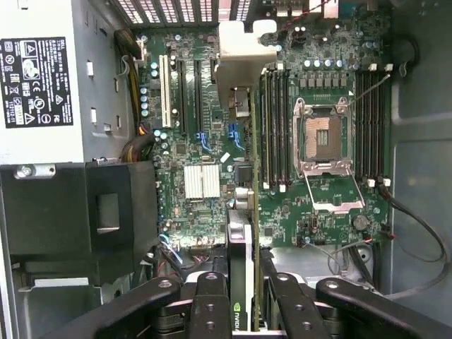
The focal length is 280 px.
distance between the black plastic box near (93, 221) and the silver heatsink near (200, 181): 156 mm
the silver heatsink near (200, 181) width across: 44 mm
